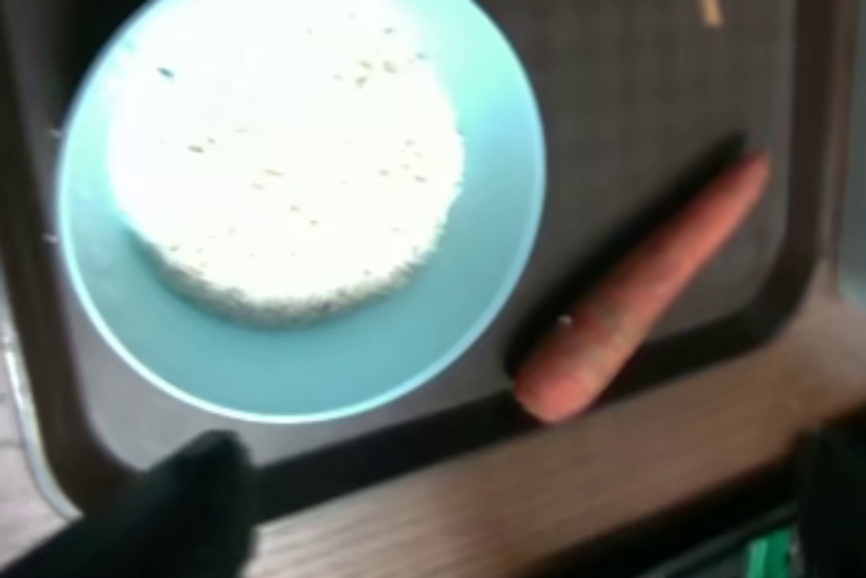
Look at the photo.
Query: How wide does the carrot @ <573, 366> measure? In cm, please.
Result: 2 centimetres
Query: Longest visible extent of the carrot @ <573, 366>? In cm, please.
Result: 13 centimetres
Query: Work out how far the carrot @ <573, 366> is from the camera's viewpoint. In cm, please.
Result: 28 centimetres
